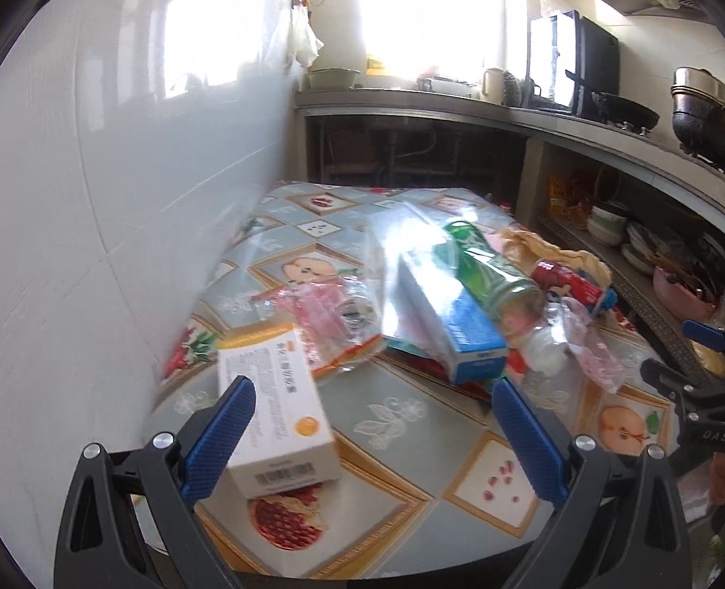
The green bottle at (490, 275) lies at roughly 11 in from the camera.
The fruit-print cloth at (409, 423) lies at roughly 8 in from the camera.
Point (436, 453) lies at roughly 7 in from the camera.
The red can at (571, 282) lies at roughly 10 in from the camera.
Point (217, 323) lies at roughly 11 in from the camera.
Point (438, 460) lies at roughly 7 in from the camera.
